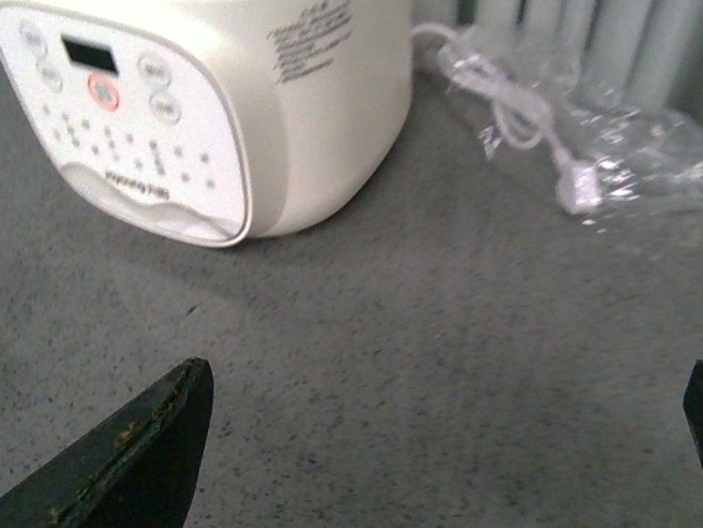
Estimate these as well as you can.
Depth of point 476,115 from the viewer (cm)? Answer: 44.5 cm
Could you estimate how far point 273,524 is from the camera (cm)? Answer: 25.8 cm
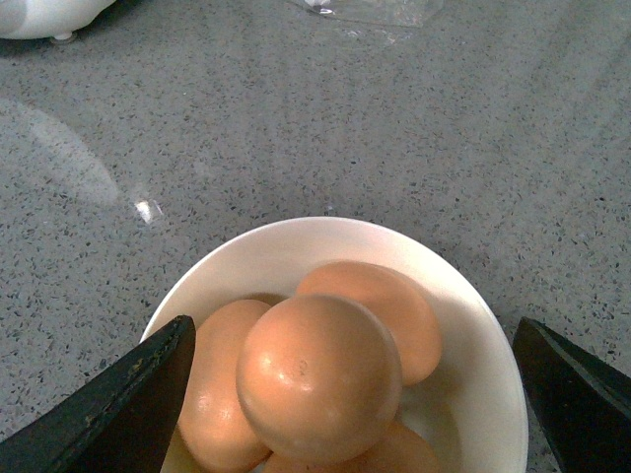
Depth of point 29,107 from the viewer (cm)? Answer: 24.9 cm
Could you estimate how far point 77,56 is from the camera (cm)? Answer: 27.8 cm
